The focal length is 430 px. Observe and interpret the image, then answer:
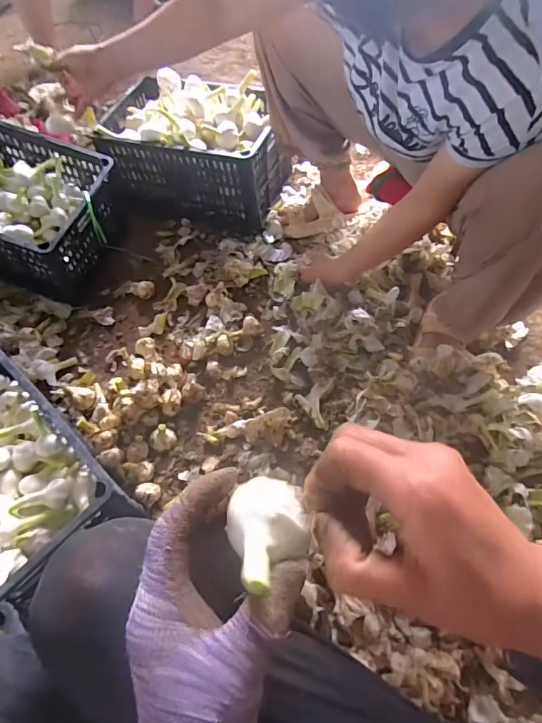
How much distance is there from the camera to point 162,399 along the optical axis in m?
0.867

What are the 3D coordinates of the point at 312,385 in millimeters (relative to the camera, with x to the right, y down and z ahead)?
(89, 51, 918)

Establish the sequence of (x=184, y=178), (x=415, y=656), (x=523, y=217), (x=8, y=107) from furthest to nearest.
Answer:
(x=8, y=107)
(x=184, y=178)
(x=415, y=656)
(x=523, y=217)

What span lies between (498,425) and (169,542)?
722 millimetres

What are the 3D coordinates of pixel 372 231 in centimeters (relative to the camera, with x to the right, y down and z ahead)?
(19.8, -25.4, 84.1)

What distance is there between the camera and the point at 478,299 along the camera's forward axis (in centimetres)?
67.3

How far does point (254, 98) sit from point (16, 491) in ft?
3.311

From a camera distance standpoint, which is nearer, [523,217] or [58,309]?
[523,217]

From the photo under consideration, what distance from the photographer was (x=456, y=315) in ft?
2.396

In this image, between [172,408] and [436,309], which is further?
[172,408]

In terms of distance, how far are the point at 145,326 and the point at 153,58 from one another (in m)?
0.537

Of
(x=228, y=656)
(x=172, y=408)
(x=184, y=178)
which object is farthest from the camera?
(x=184, y=178)

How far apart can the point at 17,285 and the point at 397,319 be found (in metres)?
0.906

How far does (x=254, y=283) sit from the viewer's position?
107.5 centimetres

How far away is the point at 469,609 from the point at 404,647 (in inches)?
23.62

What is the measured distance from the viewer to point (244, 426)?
863 millimetres

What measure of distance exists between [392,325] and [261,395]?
12.61 inches

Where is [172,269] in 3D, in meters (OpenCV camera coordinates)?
(-0.248, -0.232, 1.084)

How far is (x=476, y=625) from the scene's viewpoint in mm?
199

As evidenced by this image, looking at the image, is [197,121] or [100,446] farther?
[197,121]

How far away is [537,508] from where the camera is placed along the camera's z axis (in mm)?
769

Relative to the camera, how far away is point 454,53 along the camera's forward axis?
52.8 cm

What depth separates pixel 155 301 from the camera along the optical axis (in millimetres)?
1056
